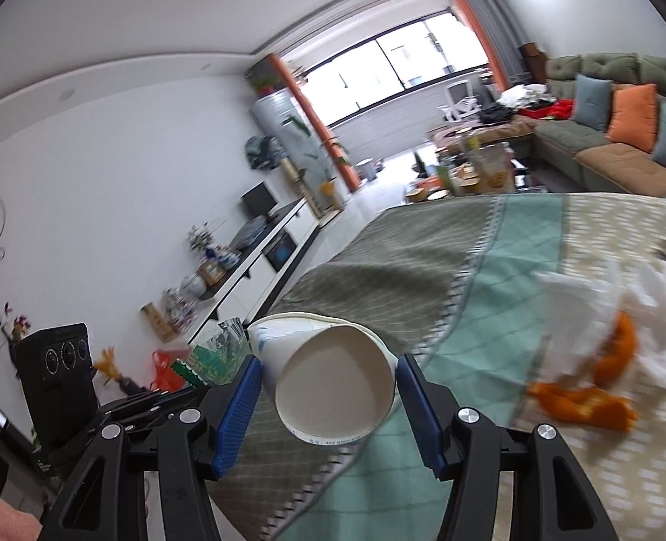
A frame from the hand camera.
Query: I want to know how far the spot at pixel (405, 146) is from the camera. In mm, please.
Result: It's about 4323 mm away.
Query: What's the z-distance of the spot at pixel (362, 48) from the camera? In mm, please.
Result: 3681 mm, roughly.
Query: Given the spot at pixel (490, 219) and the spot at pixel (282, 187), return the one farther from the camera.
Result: the spot at pixel (282, 187)
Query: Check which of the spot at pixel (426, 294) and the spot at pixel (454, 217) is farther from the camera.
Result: the spot at pixel (454, 217)
